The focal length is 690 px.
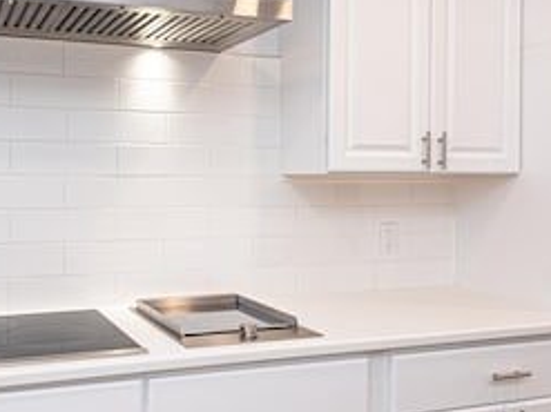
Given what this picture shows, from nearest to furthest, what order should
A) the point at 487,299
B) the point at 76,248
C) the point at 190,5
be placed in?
1. the point at 190,5
2. the point at 76,248
3. the point at 487,299

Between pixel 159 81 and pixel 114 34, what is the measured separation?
262 millimetres

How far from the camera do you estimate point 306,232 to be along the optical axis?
256cm

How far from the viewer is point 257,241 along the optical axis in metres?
2.46

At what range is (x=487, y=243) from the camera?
8.88ft

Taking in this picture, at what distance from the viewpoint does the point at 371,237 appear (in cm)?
269

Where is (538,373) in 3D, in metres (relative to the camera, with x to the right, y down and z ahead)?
(0.76, 0.49, 2.19)

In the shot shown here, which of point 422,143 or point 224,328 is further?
point 422,143

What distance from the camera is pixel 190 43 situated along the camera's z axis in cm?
219

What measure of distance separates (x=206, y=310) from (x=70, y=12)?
1.07 metres

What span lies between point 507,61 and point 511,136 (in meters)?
0.26

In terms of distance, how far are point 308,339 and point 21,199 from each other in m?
0.97

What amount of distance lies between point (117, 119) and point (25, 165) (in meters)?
0.33

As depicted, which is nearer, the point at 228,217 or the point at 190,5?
the point at 190,5

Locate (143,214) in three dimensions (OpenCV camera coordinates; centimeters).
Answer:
(-44, 3, 225)

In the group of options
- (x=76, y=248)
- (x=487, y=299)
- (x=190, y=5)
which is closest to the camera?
(x=190, y=5)

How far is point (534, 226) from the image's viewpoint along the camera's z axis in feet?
8.20

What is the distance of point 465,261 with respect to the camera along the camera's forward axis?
2.82 metres

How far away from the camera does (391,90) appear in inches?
90.3

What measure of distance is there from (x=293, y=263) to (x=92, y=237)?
75cm

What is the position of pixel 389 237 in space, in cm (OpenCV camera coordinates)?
(42, 12, 273)

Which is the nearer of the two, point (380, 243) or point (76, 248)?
point (76, 248)

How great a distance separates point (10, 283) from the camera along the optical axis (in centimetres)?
205
